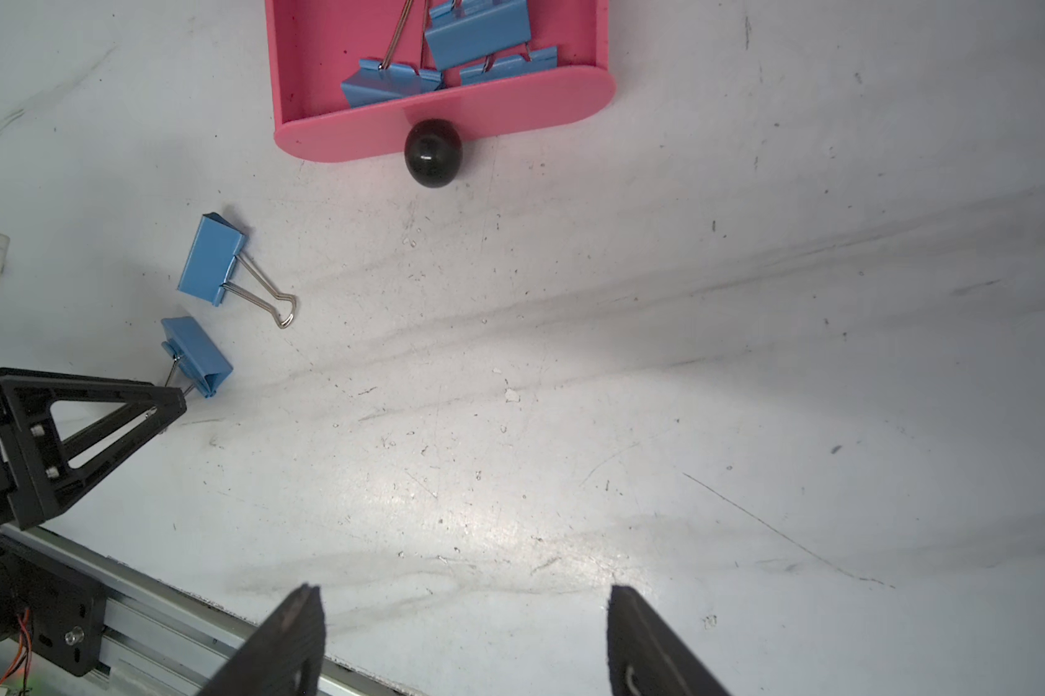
(1) Set the gripper width for the black knob: how wide is it?
Solution: 0.029 metres
(2) From the blue binder clip near (217, 249), how far is the smaller blue clip near (374, 83)?
Solution: 0.137 metres
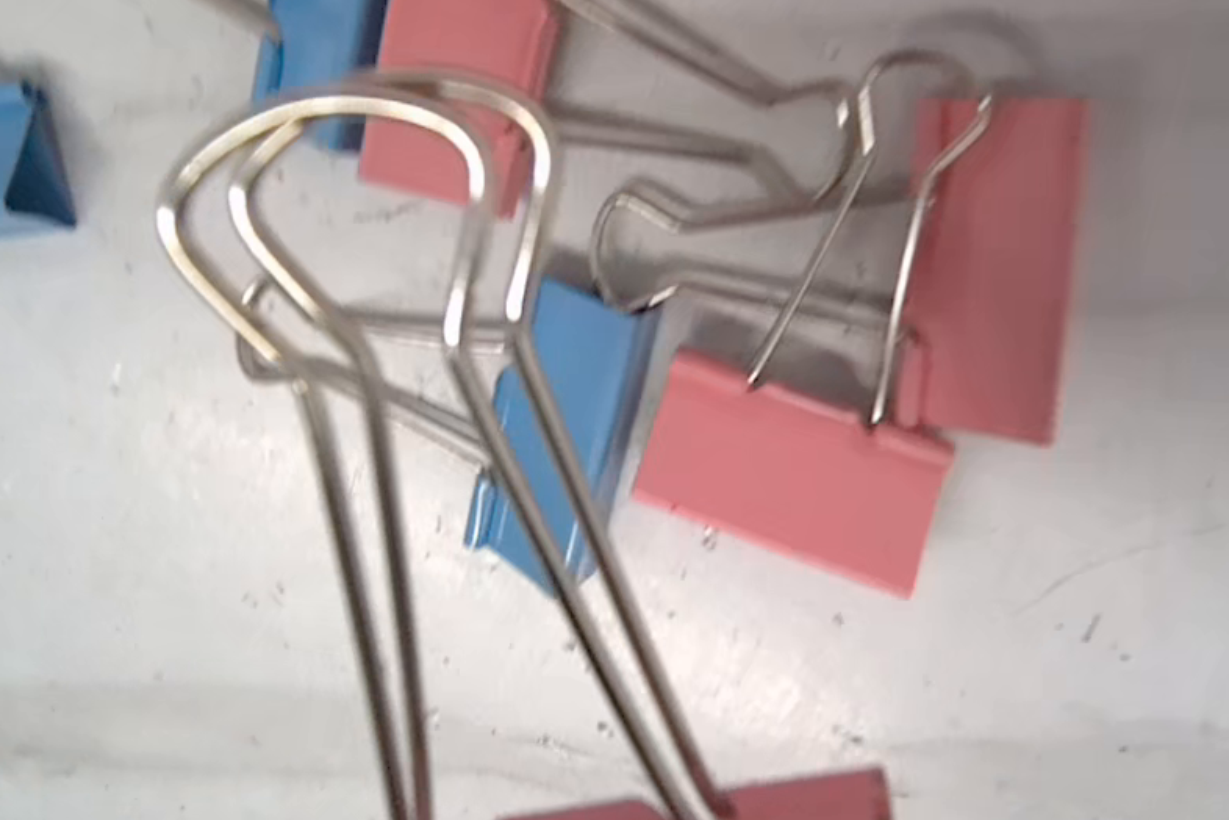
(3) Set the gripper width for the salmon-pink clip near (990, 269): how wide is it?
Solution: 0.022 metres
